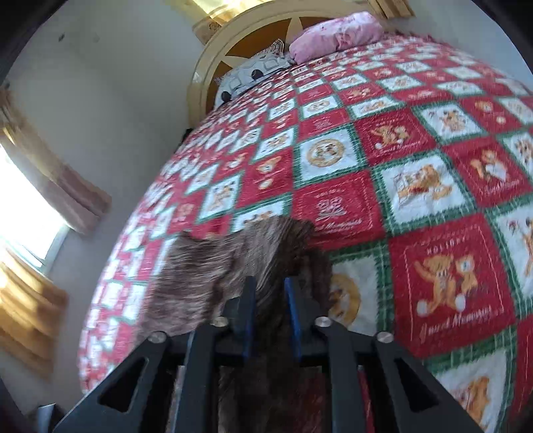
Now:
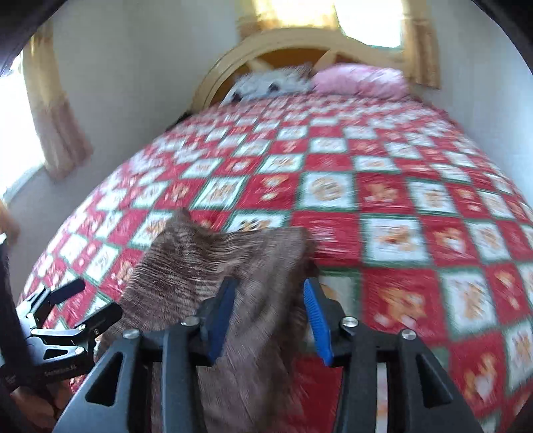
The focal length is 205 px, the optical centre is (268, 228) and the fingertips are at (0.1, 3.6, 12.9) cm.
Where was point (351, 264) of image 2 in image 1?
[370, 237]
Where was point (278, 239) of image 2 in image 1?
[256, 238]
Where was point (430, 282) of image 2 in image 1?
[478, 234]
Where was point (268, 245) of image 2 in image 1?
[248, 247]
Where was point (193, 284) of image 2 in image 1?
[187, 302]
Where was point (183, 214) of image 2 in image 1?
[180, 234]
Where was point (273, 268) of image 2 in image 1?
[254, 273]
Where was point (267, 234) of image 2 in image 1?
[248, 233]
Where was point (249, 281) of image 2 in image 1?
[232, 292]
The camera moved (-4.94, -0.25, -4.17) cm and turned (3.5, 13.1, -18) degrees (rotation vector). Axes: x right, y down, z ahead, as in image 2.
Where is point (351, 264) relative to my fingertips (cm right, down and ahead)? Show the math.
Match in image 1: (370, 237)
Lens distortion: small
Corrected for the turn = (370, 237) rotated by (-3.5, -13.1, 18) degrees = (309, 270)
Disparity in x = 309 − 351 = -42 px
Pixels from centre = 309 − 268 = 41 px
Depth = (focal length × move right − pixels from centre × move ahead) ÷ disparity = (205 × (-4.94) − 41 × (-4.17)) ÷ (-42) = (-1012.7 − (-170.97)) ÷ (-42) = -841.73 ÷ (-42) = 20.0 cm
Right of the camera ≈ 8.7 cm
Down from the camera ≈ 3.7 cm
Offset = (right, down, depth) − fingertips = (8.7, 3.7, 20.0) − (0.1, 3.6, 12.9) = (8.6, 0.1, 7.1) cm
Is that point where the fingertips would close? no
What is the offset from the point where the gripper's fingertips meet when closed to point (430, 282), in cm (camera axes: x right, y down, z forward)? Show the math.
Match in image 1: (478, 234)
Lens distortion: too large to triangulate
Depth by eye ≈ 16.3 cm
Right of the camera ≈ 17.3 cm
Down from the camera ≈ 5.8 cm
Offset = (right, down, depth) − fingertips = (17.3, 5.8, 16.3) − (0.1, 3.6, 12.9) = (17.2, 2.2, 3.4) cm
Is that point where the fingertips would close? no
